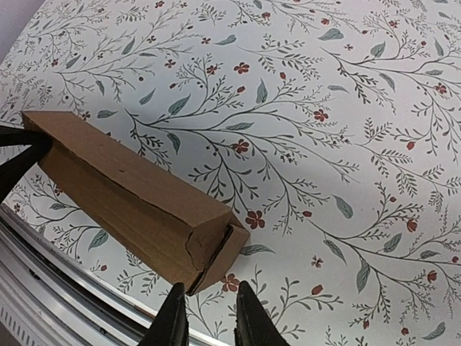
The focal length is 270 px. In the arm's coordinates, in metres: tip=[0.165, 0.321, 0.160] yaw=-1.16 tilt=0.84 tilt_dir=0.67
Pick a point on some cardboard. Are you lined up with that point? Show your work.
Cardboard: pixel (202, 237)
Going straight down, the gripper lands at: (254, 268)
Gap right in the picture: about -0.011 m
Gap up in the picture: about 0.023 m
Picture right, in the arm's axes = (cos(yaw), sin(yaw)) = (cos(-1.16), sin(-1.16)) = (0.399, -0.917)
Picture up, in the arm's axes = (-sin(yaw), cos(yaw)) = (0.917, 0.399)
Move = gap right * picture right + gap up * picture up = -0.011 * (0.399, -0.917) + 0.023 * (0.917, 0.399) = (0.017, 0.019) m
Goal = tip + move = (0.165, 0.321) + (0.017, 0.019) = (0.182, 0.340) m
Length of the move = sqrt(0.017^2 + 0.019^2) = 0.025 m
Lined up (within 0.02 m)? 0.025 >= 0.02, so no
